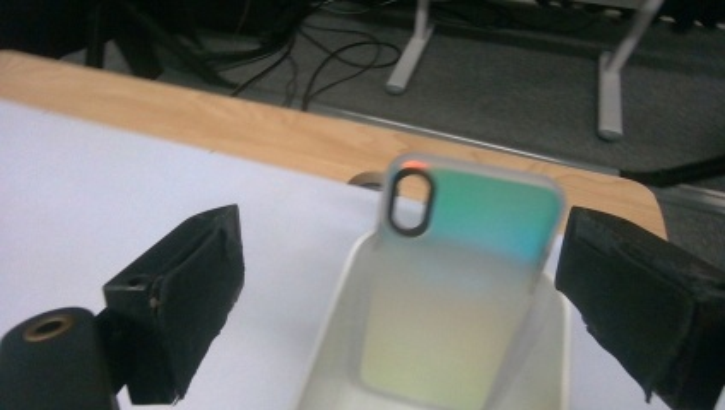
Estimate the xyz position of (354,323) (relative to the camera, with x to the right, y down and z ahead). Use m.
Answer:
(-0.003, 0.062, 0.194)

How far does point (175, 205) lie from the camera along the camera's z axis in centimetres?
30.7

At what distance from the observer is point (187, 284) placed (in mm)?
70

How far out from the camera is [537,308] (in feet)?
0.548

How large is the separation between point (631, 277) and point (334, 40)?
1.685 m

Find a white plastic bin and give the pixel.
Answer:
(342, 340)

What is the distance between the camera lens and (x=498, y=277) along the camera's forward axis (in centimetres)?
16.5

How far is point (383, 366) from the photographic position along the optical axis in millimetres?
208

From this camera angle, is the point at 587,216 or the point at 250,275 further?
the point at 250,275

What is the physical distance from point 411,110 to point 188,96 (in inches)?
39.63

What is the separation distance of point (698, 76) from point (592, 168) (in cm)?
72.9

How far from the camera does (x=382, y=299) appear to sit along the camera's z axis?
18.8 centimetres

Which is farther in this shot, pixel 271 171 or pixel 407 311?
pixel 271 171

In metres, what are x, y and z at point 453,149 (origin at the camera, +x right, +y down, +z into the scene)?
(0.093, -0.056, 0.369)

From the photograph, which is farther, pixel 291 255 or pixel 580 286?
pixel 291 255

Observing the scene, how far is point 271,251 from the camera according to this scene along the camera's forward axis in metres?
0.282

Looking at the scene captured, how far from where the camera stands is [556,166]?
0.353m

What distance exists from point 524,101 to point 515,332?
136.2 centimetres
